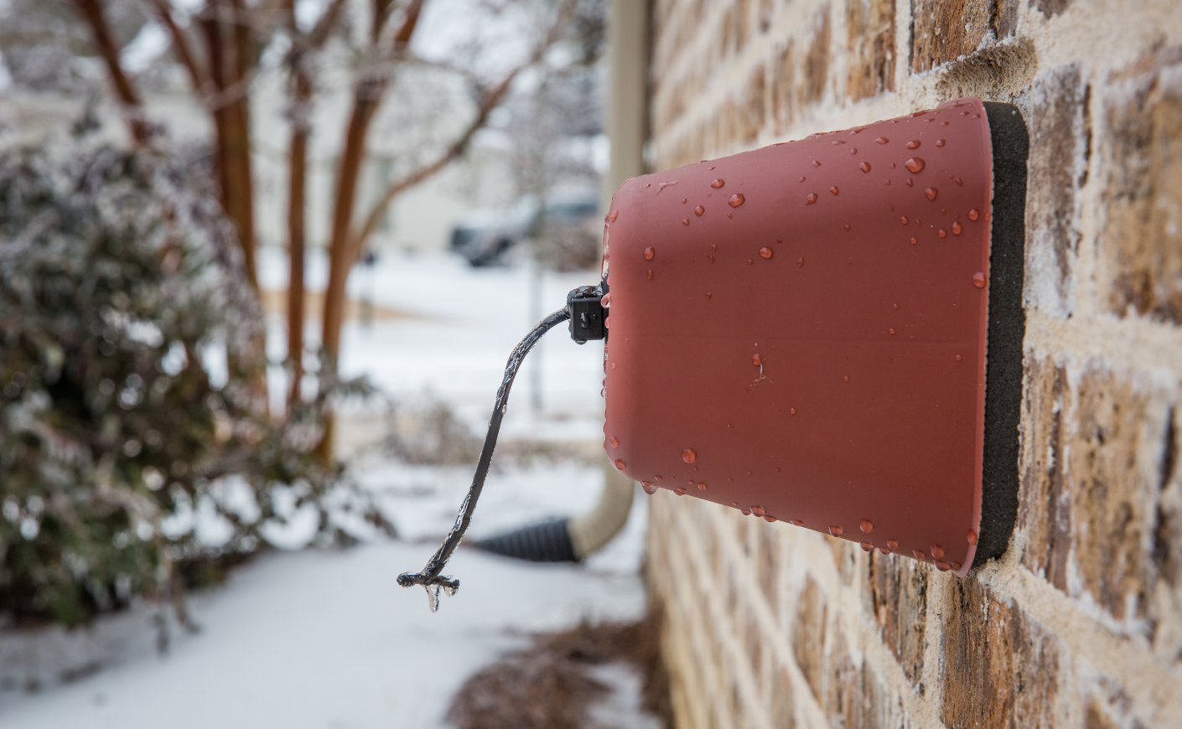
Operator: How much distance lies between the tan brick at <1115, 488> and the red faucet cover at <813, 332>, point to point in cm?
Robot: 9.4
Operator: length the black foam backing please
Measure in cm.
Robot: 13.9
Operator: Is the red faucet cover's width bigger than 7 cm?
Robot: Yes.
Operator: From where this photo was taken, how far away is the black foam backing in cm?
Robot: 30.7
